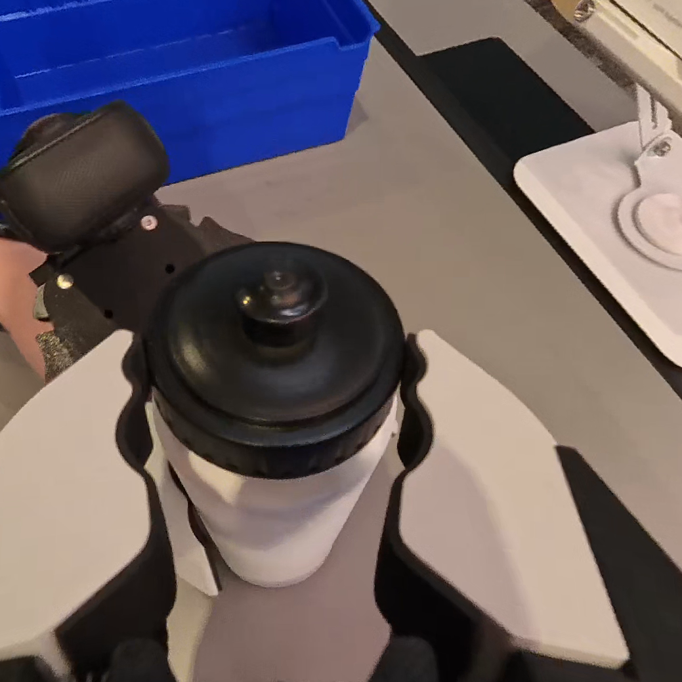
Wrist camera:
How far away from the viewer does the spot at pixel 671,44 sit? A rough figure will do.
approximately 33 centimetres
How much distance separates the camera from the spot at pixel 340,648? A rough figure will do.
approximately 28 centimetres
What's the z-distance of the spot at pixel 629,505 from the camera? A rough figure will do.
approximately 34 centimetres
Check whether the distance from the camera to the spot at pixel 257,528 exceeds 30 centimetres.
no
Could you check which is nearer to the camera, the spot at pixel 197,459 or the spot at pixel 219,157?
the spot at pixel 197,459
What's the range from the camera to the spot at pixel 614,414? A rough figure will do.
approximately 37 centimetres
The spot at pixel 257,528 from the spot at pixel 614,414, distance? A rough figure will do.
approximately 29 centimetres
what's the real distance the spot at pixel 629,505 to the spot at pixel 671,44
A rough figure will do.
approximately 27 centimetres
